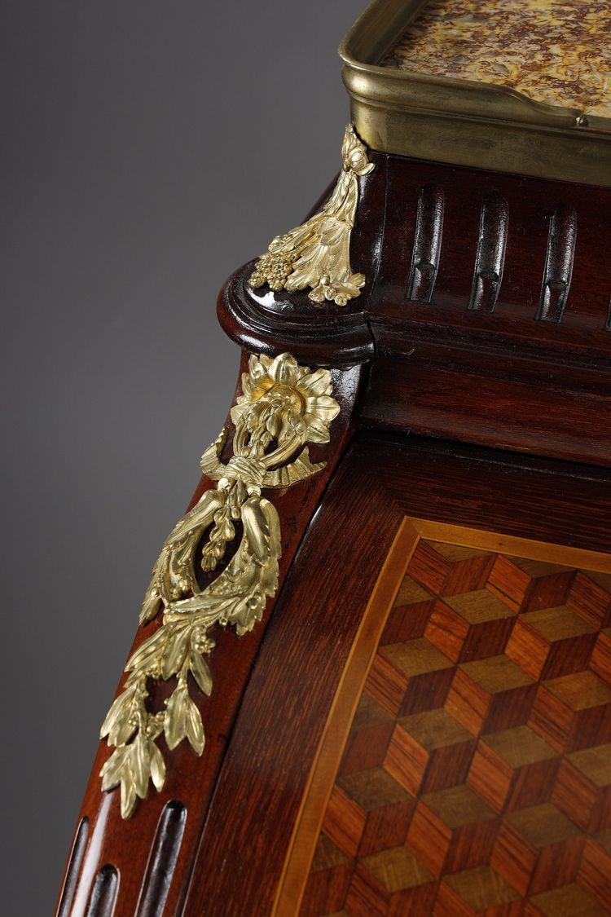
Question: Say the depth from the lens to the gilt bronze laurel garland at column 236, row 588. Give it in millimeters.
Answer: 660 mm

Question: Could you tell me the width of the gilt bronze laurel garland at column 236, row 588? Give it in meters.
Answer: 0.045 m

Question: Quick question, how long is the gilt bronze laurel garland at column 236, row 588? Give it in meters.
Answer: 0.185 m

